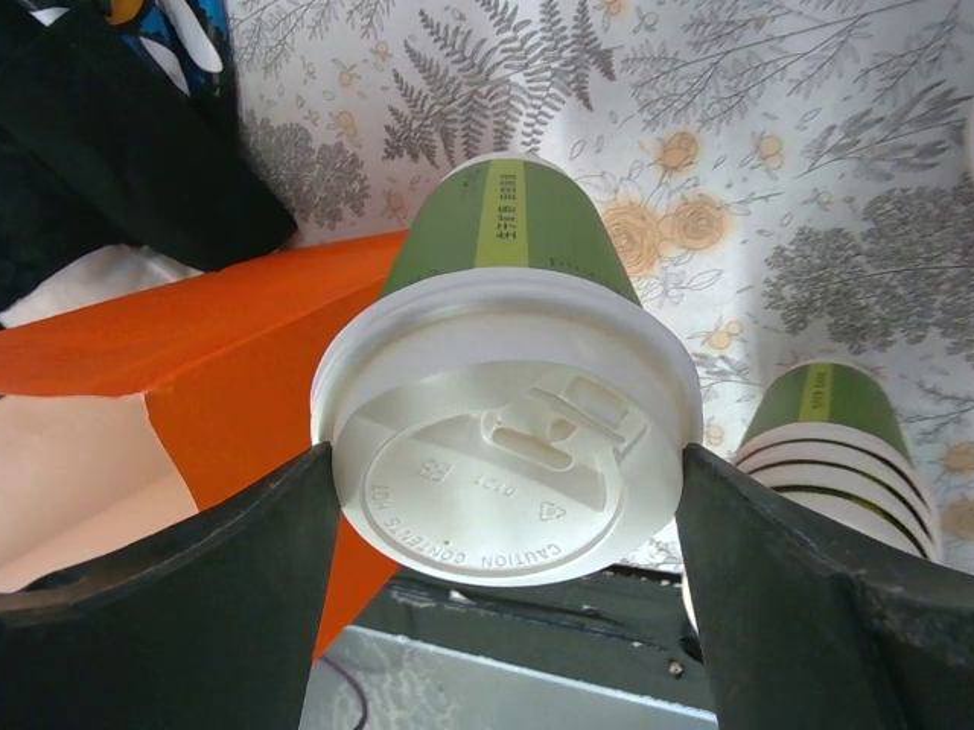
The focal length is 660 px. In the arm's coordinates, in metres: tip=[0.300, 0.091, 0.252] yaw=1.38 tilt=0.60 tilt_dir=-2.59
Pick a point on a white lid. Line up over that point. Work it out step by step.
White lid: at (507, 399)
Spot straight below the gripper: (507, 453)
Error right in the picture ≈ 0.006 m
Error up in the picture ≈ 0.022 m
Picture right, in the arm's axes = (cos(yaw), sin(yaw)) = (cos(1.38), sin(1.38)) = (0.190, 0.982)
Picture up, in the arm's axes = (-sin(yaw), cos(yaw)) = (-0.982, 0.190)
Move = error right · picture right + error up · picture up = 0.006 · (0.190, 0.982) + 0.022 · (-0.982, 0.190) = (-0.020, 0.010) m
New position = tip + move = (0.300, 0.091) + (-0.020, 0.010) = (0.280, 0.101) m
Length of the move = √((-0.020)² + 0.010²) = 0.022 m
Lined up to begin with (within 0.02 m)? 0.022 ≥ 0.02, so no
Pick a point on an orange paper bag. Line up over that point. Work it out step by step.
Orange paper bag: at (152, 384)
Spot straight below the gripper: (507, 453)
Error right in the picture ≈ -0.106 m
Error up in the picture ≈ 0.000 m
Picture right, in the arm's axes = (cos(yaw), sin(yaw)) = (cos(1.38), sin(1.38)) = (0.190, 0.982)
Picture up, in the arm's axes = (-sin(yaw), cos(yaw)) = (-0.982, 0.190)
Move = error right · picture right + error up · picture up = -0.106 · (0.190, 0.982) + 0.000 · (-0.982, 0.190) = (-0.020, -0.104) m
New position = tip + move = (0.300, 0.091) + (-0.020, -0.104) = (0.280, -0.013) m
Length of the move = √((-0.020)² + (-0.104)²) = 0.106 m
Lined up to begin with (within 0.02 m)? 0.106 ≥ 0.02, so no
